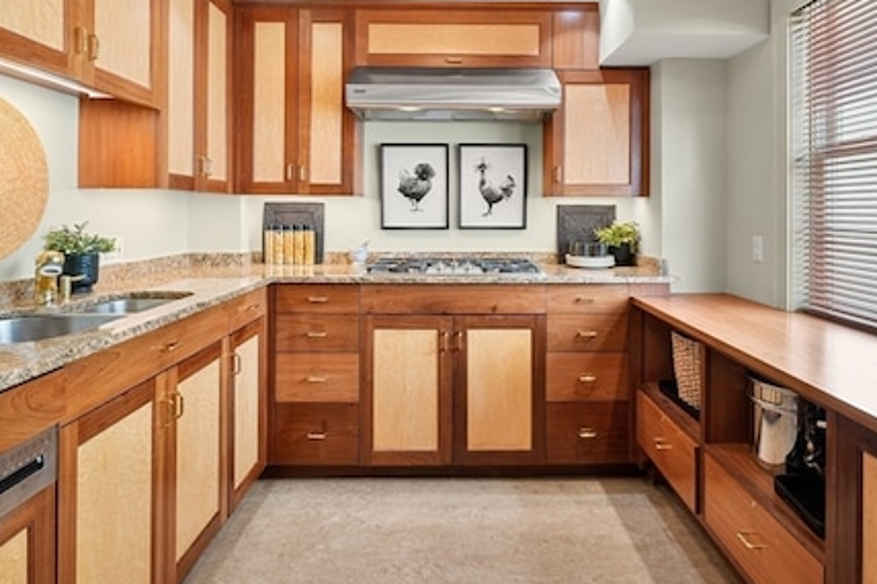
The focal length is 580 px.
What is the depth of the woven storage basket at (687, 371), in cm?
244.7
